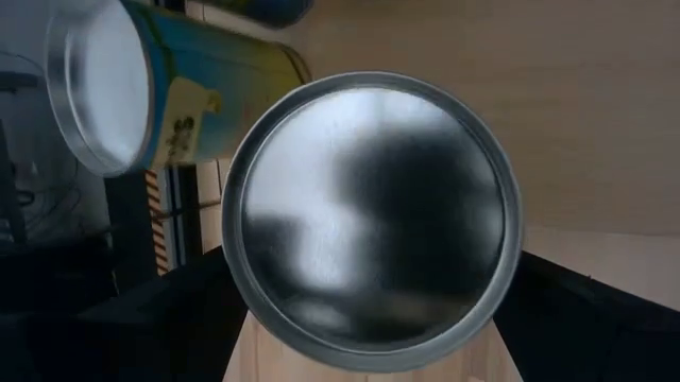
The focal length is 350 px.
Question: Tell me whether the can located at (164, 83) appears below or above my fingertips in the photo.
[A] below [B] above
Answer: B

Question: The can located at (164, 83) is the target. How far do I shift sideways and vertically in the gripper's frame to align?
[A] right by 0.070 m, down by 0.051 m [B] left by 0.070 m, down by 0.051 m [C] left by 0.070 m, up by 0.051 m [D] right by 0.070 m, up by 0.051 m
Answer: C

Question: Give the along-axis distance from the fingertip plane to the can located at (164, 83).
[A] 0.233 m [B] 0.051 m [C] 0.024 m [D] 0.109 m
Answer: C

